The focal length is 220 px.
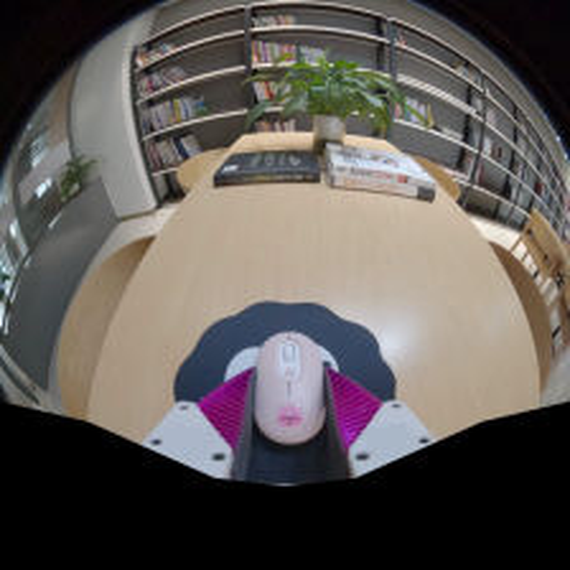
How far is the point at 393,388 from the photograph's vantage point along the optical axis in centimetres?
18.5

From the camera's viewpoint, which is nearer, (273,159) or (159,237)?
(159,237)

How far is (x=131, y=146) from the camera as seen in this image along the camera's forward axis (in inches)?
52.90

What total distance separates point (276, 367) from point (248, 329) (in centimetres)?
7.6

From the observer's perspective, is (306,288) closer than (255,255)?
Yes

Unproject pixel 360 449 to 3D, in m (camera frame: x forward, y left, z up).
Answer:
(0.066, -0.030, -0.066)

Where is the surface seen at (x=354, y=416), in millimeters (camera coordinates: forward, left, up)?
(94, -35, -67)

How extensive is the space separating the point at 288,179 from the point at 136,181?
6.780 ft

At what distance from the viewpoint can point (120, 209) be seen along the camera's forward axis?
74.13 inches

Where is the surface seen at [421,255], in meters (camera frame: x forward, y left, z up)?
(0.306, -0.216, 0.045)

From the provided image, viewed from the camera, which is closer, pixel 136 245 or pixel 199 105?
pixel 136 245

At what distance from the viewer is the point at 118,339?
226mm

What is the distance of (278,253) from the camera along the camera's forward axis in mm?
313

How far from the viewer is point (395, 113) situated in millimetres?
1287

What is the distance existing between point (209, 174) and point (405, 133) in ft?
6.898

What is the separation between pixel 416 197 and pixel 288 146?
0.484 metres

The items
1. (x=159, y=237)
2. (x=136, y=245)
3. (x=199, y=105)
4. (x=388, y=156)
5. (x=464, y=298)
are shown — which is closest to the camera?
(x=464, y=298)

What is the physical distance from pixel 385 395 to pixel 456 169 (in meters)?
2.682

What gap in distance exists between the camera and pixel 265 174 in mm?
450

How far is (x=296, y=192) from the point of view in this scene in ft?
1.422

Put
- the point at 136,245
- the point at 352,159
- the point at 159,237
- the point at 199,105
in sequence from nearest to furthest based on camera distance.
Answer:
the point at 159,237, the point at 136,245, the point at 352,159, the point at 199,105

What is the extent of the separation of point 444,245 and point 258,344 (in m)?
0.357

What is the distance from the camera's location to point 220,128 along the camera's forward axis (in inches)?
65.52
